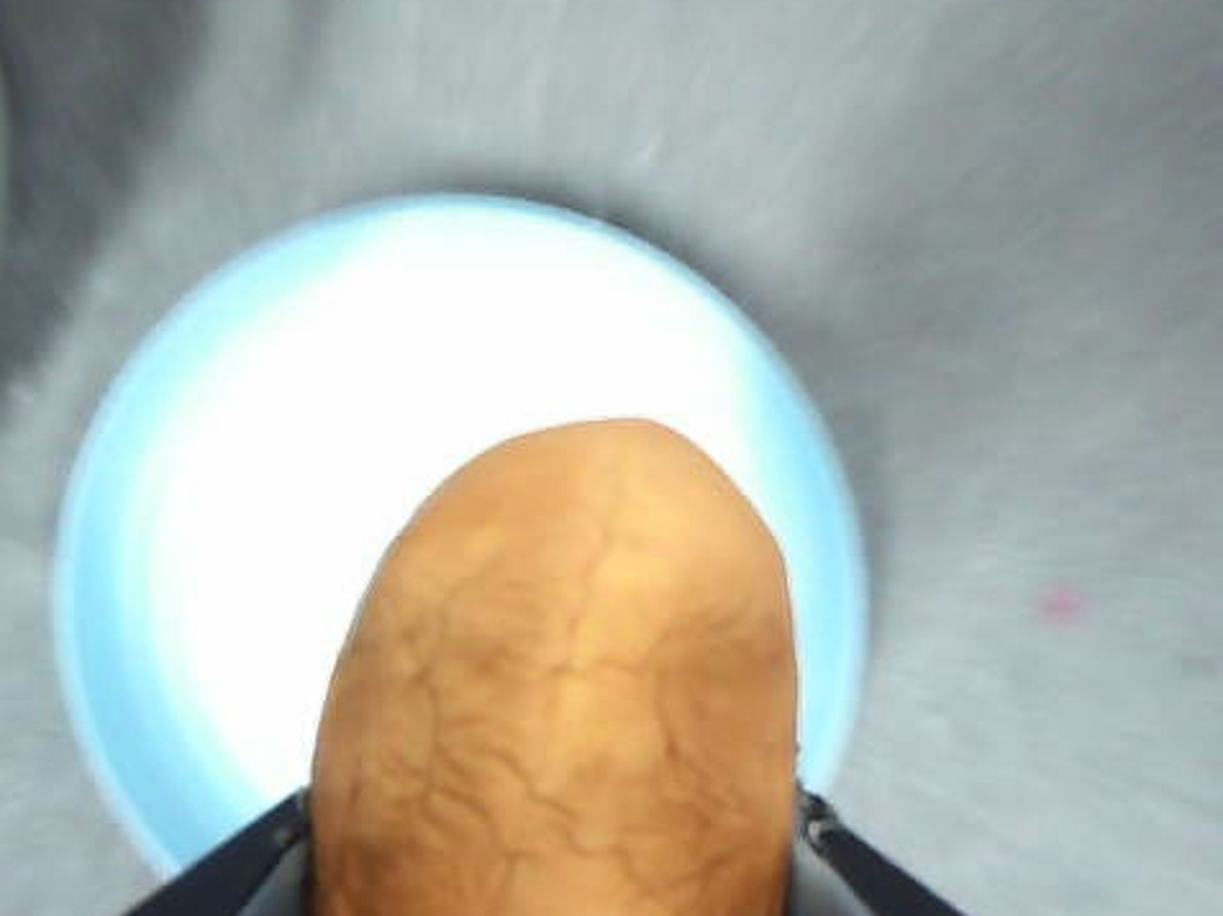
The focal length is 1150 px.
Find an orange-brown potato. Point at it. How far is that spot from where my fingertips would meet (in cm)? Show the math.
Where the fingertips would meet: pixel (544, 817), depth ≈ 13.4 cm
Orange-brown potato: pixel (552, 791), depth ≈ 9.9 cm
Ahead = object depth − fingertip depth = 9.9 − 13.4 = -3.5 cm
Right of the fingertips ≈ 0.1 cm
Down from the fingertips ≈ -0.9 cm
Total distance = √(ahead² + right² + down²) = √((-3.5)² + 0.1² + (-0.9)²) = 3.6 cm
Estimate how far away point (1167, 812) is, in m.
0.30
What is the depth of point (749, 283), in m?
0.29
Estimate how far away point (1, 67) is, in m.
0.30
